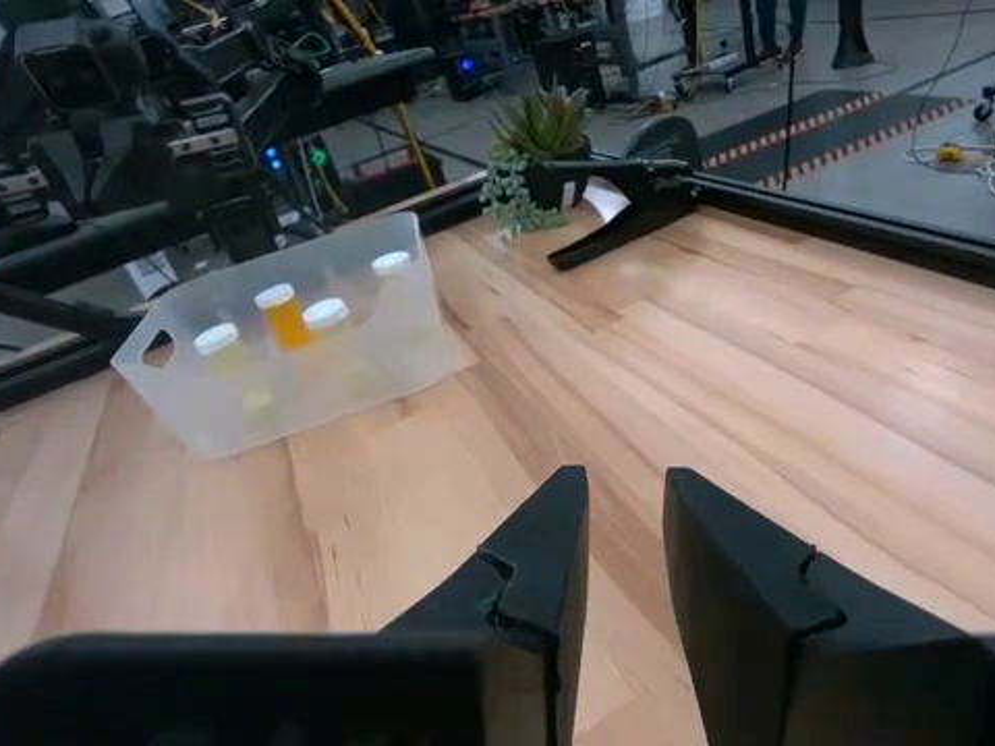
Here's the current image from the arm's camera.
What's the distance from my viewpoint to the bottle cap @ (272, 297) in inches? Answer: 18.5
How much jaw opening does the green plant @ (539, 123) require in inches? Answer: 3.5
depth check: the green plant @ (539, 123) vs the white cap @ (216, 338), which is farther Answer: green plant
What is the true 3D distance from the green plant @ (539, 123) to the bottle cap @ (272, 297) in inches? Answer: 11.9
